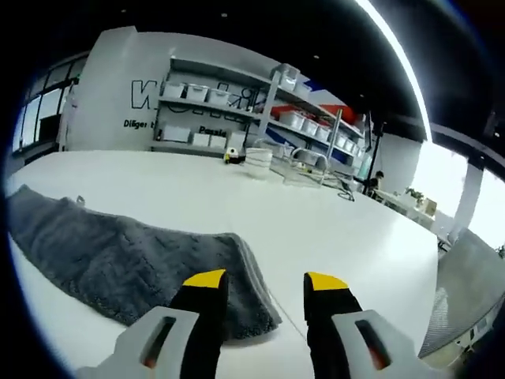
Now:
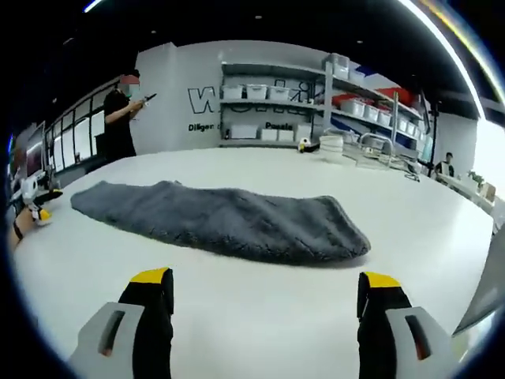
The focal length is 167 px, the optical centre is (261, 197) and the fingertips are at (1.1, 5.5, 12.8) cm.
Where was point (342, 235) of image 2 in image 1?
[241, 303]
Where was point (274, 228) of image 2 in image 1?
[150, 291]
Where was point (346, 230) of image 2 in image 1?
[247, 294]
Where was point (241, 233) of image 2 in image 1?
[115, 293]
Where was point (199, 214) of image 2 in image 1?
[82, 255]
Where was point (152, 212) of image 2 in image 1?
[46, 244]
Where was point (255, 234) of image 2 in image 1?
[130, 296]
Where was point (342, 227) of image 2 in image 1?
[243, 287]
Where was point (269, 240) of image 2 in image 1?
[144, 308]
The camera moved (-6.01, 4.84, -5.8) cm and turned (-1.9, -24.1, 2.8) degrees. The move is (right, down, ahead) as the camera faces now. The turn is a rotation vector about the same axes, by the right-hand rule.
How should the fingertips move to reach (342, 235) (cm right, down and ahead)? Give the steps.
In image 1: (241, 303)
Lens distortion: too large to triangulate
Estimated depth ≈ 19.3 cm
Right of the camera ≈ 10.3 cm
Down from the camera ≈ 4.9 cm
Offset = (right, down, depth) − fingertips = (10.3, 4.9, 19.3) − (1.1, 5.5, 12.8) = (9.2, -0.6, 6.5) cm
Between the fingers? no
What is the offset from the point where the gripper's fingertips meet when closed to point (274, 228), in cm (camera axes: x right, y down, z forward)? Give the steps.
In image 1: (150, 291)
Lens distortion: too large to triangulate
Estimated depth ≈ 20.6 cm
Right of the camera = (x − centre x) × depth ÷ focal length = (274 − 261) × 20.6 ÷ 167 = 1.6 cm
Down from the camera = (y − centre y) × depth ÷ focal length = (228 − 197) × 20.6 ÷ 167 = 3.8 cm
Offset = (right, down, depth) − fingertips = (1.6, 3.8, 20.6) − (1.1, 5.5, 12.8) = (0.5, -1.7, 7.8) cm
Between the fingers? no
